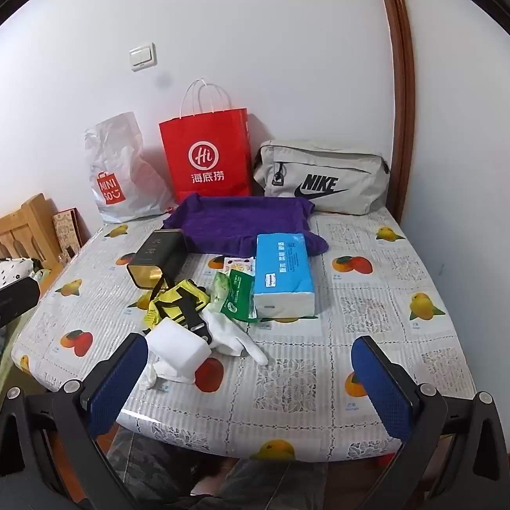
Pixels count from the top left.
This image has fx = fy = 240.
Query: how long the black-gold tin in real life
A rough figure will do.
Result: It measures roughly 14 centimetres.
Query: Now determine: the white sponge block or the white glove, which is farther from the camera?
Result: The farther one is the white glove.
